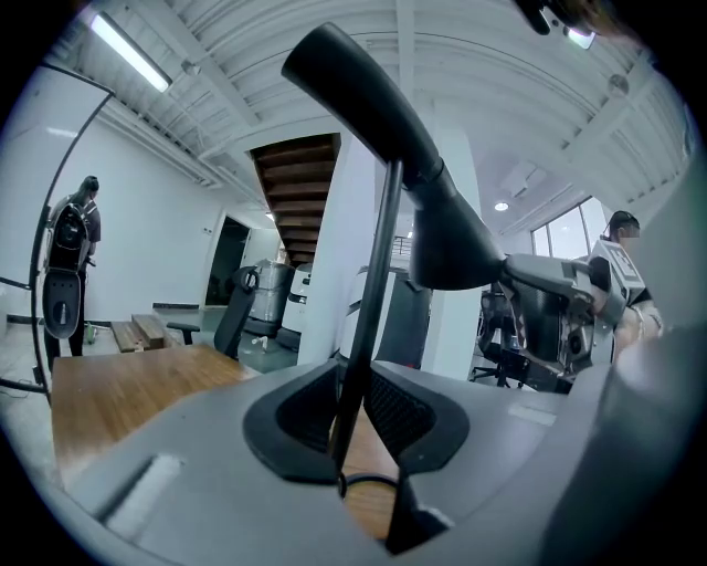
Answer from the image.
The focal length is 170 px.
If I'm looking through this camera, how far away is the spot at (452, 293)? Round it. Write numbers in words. Three feet.
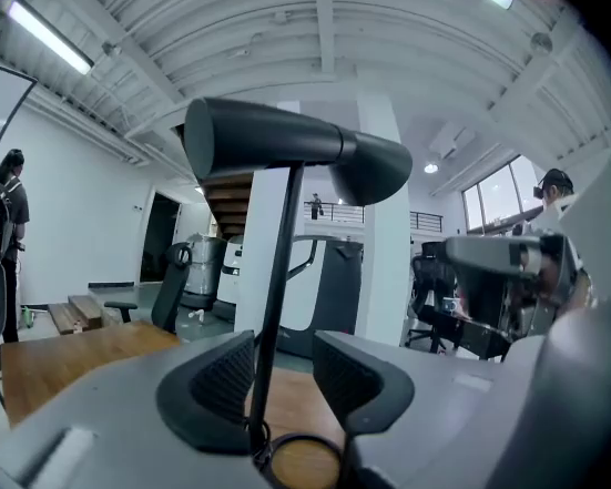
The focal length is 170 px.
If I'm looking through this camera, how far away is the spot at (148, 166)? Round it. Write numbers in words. Eight feet.
